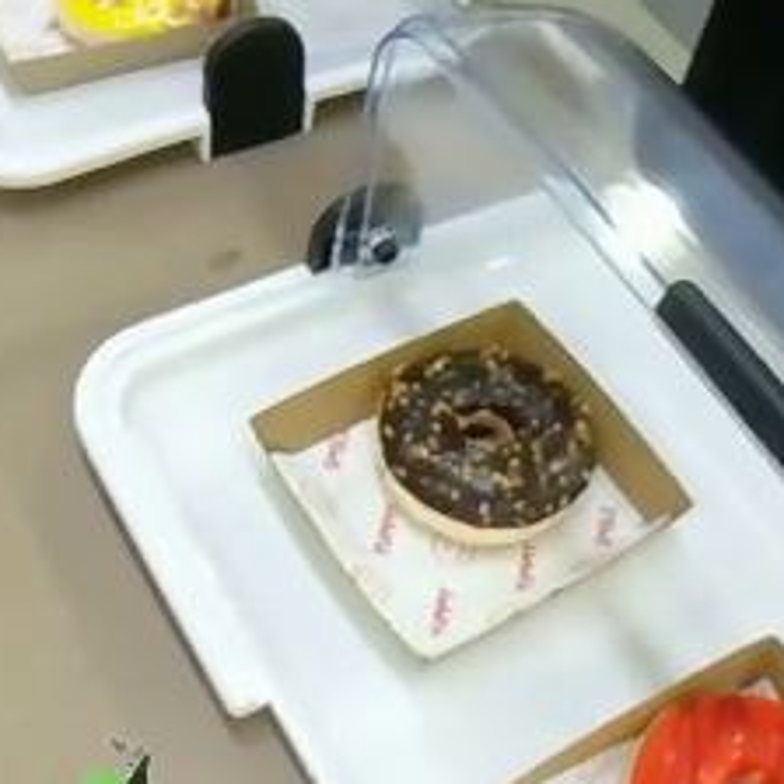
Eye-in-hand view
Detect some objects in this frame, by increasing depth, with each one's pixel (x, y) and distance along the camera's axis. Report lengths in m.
- cardboard box: [439, 596], 0.516 m
- chocolate frosted donut: [481, 446], 0.526 m

